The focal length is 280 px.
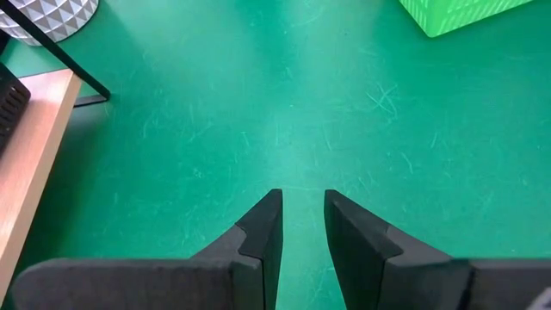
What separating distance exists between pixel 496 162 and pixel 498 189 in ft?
0.066

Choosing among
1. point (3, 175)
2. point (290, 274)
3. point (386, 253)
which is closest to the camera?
point (386, 253)

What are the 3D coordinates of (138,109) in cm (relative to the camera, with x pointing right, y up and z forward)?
(-14.8, 5.1, 29.3)

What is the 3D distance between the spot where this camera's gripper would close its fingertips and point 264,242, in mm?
46

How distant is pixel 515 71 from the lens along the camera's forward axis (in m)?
0.222

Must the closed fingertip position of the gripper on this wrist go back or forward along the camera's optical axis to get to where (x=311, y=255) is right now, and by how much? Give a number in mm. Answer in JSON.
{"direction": "forward", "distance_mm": 84}

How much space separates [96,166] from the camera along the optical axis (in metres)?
0.270

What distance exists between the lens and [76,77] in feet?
0.890

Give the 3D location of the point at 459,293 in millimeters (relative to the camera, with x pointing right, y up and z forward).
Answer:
(24, -18, 37)

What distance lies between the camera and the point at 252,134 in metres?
0.248

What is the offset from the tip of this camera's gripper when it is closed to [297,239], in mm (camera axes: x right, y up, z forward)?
(4, -40, 90)

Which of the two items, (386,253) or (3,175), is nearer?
(386,253)

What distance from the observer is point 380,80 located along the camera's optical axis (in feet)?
0.807

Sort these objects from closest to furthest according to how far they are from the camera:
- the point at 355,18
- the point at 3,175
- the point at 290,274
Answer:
the point at 290,274 → the point at 3,175 → the point at 355,18

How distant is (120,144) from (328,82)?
21.2cm

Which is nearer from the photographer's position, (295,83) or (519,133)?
(519,133)

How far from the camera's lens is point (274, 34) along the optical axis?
11.83 inches

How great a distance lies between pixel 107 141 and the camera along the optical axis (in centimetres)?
28.2

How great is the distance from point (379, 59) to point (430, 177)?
120mm

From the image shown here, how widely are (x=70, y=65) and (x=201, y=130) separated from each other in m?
0.141

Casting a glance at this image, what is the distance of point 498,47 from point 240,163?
0.790 ft

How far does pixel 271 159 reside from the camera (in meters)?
0.233

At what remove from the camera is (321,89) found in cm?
25.5

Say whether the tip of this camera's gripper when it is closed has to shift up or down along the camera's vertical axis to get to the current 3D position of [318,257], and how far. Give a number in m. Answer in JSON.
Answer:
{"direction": "down", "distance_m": 0.050}

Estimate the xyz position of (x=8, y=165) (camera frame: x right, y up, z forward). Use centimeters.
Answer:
(-22.4, -0.7, 22.9)

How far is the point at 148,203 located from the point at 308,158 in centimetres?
14.2

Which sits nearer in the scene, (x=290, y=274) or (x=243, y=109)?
(x=290, y=274)
